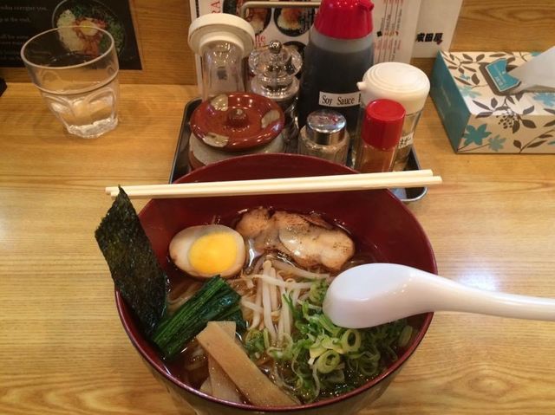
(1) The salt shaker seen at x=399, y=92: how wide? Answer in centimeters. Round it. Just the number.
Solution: 5
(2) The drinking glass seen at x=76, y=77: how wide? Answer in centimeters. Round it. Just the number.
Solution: 7
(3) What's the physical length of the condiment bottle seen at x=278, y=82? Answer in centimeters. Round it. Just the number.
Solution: 9
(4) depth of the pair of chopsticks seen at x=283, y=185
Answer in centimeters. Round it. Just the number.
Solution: 51
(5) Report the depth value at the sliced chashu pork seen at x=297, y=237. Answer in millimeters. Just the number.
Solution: 535
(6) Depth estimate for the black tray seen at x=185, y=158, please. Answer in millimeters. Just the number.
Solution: 599
